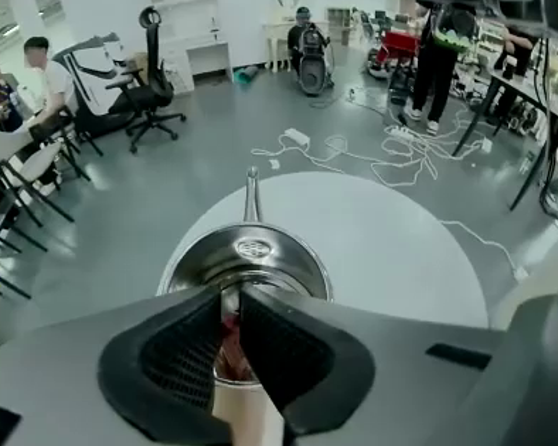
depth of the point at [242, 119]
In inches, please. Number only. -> 83.1
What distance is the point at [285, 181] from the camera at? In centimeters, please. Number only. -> 56.3
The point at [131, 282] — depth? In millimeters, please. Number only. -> 1033
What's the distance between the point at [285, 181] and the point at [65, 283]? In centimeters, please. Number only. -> 148.0
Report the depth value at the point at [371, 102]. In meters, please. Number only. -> 2.262
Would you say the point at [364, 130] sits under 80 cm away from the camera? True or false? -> false
